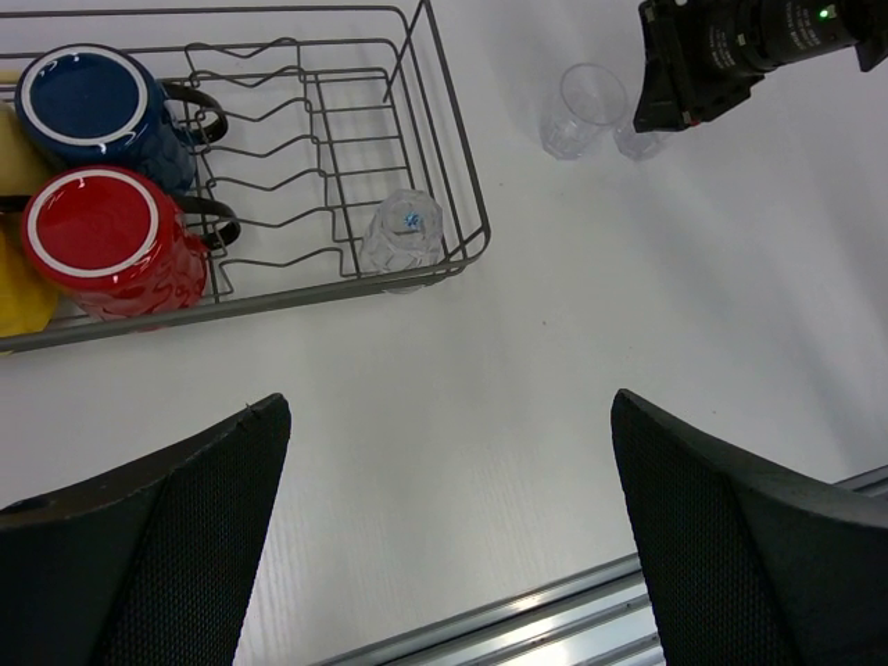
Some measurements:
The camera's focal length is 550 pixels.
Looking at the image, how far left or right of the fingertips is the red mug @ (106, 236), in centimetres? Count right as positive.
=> -20.2
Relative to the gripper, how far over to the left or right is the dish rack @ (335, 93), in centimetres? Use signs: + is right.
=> -10.4
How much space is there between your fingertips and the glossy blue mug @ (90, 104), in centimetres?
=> 33.4
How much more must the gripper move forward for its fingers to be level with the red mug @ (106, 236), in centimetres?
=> 16.6
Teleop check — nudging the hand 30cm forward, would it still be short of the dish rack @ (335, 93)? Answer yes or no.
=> Yes
